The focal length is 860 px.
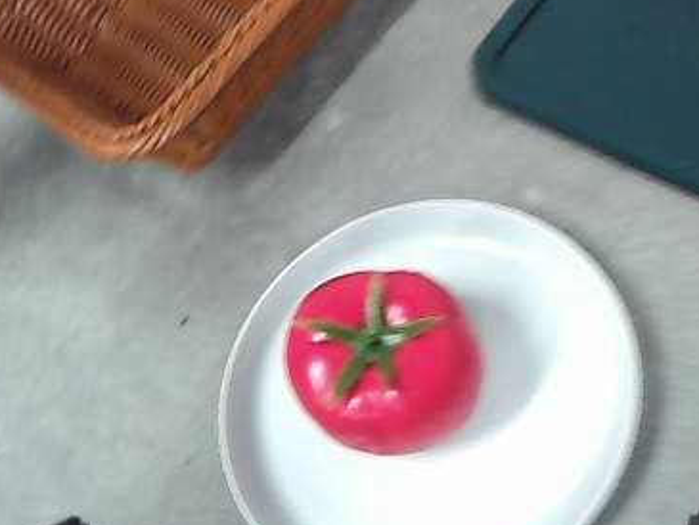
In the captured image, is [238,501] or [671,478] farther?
[238,501]

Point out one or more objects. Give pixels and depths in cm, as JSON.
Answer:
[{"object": "plate", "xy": [527, 491], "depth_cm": 34.4}]

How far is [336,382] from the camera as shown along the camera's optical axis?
1.101 ft

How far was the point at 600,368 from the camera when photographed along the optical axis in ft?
1.16

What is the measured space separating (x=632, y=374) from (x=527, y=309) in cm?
6.1

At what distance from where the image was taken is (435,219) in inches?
16.20

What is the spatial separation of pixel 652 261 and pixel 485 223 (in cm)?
7.6

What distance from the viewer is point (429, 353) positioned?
0.33 m

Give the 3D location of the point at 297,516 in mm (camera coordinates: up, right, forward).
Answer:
(-111, -23, 371)

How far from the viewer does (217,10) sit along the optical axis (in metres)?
0.54

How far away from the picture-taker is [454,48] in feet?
1.56

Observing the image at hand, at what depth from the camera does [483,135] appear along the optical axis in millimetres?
442

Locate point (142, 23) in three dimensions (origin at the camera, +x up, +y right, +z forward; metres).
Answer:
(0.147, -0.128, 0.558)

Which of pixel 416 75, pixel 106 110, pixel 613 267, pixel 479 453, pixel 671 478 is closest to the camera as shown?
pixel 671 478

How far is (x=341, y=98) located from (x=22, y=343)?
0.723 feet

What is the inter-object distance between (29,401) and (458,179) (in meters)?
0.25

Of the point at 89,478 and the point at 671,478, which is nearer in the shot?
the point at 671,478

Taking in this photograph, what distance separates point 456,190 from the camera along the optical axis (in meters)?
0.43
